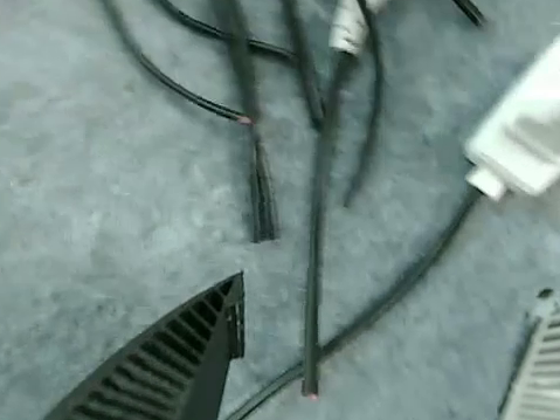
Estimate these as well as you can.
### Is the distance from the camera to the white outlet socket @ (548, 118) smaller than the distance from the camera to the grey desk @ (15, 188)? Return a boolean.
True

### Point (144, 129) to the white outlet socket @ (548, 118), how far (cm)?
14.6 cm

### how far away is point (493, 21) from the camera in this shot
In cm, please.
19.5 cm

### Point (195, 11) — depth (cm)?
21.2 cm

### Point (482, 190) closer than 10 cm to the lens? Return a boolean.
False

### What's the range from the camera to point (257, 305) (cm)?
20.1 cm

